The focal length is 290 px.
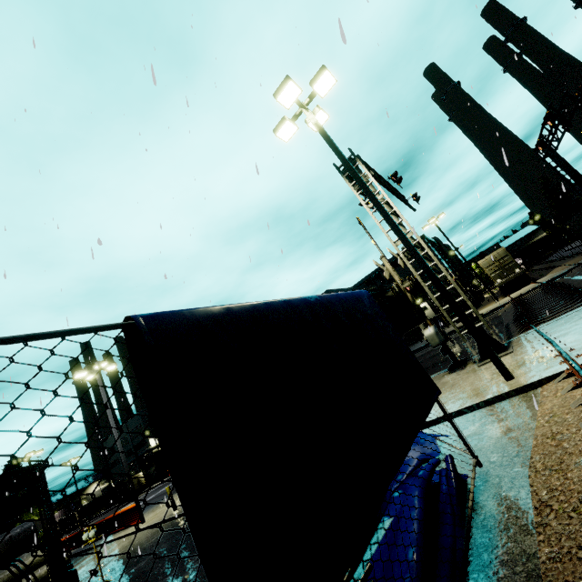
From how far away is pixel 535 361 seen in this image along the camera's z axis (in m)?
6.98

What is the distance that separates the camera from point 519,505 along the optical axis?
3.33m

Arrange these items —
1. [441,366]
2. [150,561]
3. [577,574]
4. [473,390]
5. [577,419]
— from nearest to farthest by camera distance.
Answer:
[577,574] → [577,419] → [473,390] → [150,561] → [441,366]

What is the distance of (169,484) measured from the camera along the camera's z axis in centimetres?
4075

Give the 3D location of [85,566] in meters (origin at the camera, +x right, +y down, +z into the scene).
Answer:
(-10.46, 14.01, 14.77)

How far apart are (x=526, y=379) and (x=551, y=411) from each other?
1.70 meters

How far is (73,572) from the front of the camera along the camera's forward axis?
688cm

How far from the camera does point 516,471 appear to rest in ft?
12.8

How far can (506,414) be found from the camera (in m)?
5.58

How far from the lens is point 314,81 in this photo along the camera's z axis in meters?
8.93

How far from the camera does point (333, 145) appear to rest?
8938 millimetres

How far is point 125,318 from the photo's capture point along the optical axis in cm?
185

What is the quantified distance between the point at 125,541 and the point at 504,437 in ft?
63.4

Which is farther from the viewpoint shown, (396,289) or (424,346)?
(424,346)

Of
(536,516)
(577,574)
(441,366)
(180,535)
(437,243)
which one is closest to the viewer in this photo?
(577,574)

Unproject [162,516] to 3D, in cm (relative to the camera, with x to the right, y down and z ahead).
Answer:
(-692, 1211, 1566)

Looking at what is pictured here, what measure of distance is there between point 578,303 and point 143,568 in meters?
17.3

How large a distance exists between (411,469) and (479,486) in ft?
4.38

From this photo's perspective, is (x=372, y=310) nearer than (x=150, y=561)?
Yes

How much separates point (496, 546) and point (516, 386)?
13.7 feet

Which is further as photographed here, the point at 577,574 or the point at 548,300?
the point at 548,300

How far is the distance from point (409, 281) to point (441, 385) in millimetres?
3596

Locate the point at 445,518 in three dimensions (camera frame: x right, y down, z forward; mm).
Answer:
(1816, 2683, 3428)
